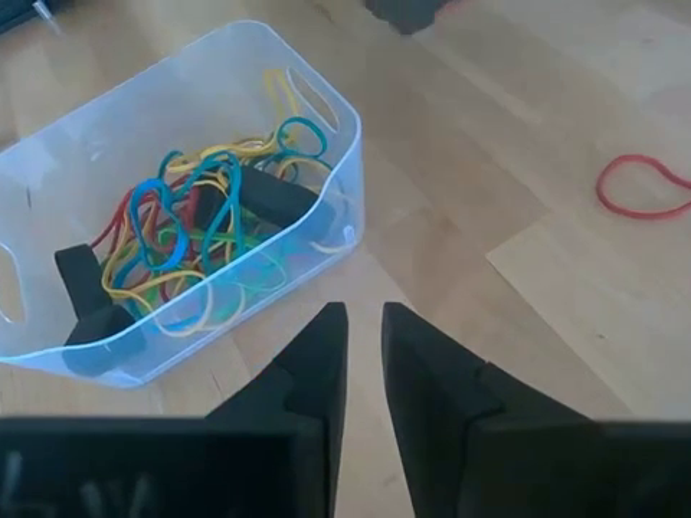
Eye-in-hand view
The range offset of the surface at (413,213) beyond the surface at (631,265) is 4 centimeters.
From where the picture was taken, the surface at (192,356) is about 26 centimeters away.
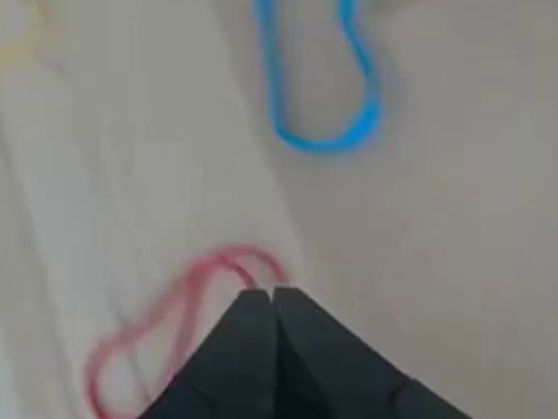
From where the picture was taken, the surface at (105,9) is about 25 centimeters away.
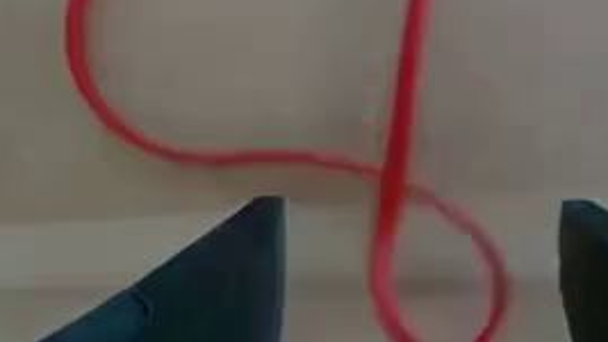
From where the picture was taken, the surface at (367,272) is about 12 centimeters away.
